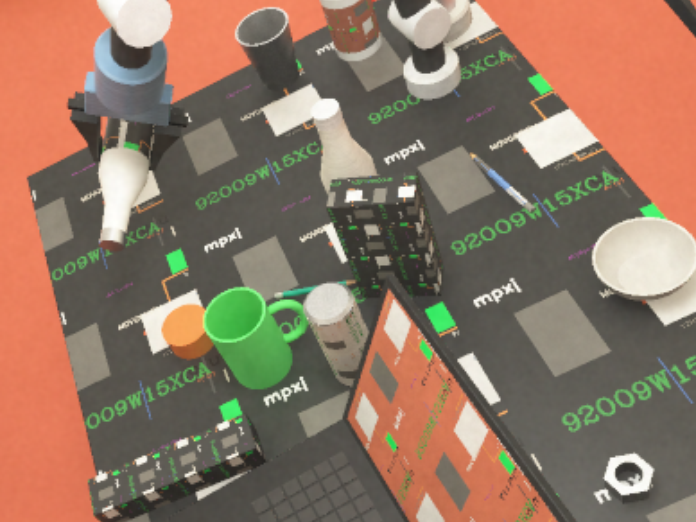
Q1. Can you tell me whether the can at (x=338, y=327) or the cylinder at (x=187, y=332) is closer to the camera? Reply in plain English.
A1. The can sits closer.

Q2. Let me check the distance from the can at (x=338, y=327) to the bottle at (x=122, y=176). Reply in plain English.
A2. My estimate is 0.337 meters.

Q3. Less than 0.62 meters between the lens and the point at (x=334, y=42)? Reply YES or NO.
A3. NO

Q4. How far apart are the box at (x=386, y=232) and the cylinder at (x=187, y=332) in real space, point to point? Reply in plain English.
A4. Somewhere around 0.279 meters.

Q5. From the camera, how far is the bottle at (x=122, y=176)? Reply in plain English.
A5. 1.116 meters or so.

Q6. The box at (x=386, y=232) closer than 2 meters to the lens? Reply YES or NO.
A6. YES

